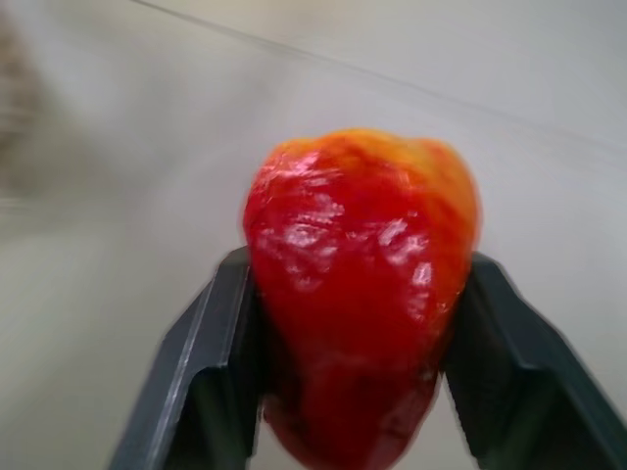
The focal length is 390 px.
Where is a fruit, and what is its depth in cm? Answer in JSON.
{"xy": [362, 215], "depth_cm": 6.5}
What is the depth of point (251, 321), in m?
0.07
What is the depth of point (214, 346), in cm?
5.8
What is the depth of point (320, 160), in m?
0.07
